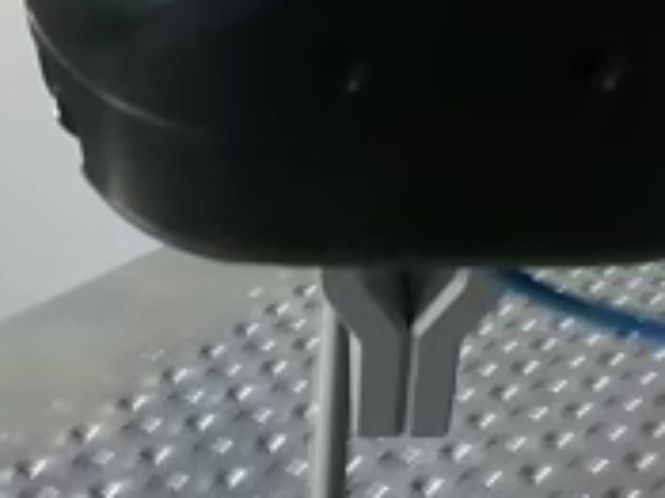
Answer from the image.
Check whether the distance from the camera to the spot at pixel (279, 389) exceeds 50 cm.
no
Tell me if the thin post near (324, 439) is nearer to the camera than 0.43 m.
yes
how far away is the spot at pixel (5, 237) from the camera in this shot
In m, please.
Depth: 1.59 m.
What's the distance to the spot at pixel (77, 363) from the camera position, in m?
It's 0.31 m away.
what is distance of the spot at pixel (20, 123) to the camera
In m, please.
Around 1.52 m.
